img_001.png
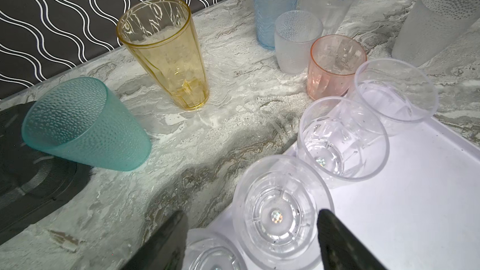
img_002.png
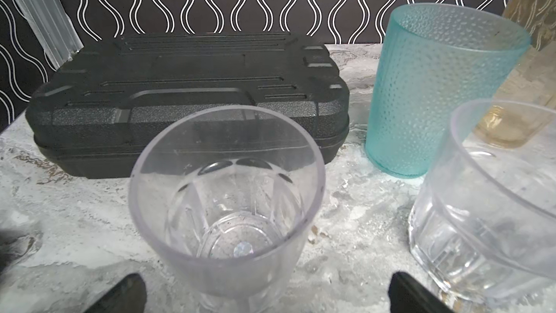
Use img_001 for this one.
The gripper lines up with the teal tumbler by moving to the left.
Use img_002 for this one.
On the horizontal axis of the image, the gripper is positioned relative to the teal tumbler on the left.
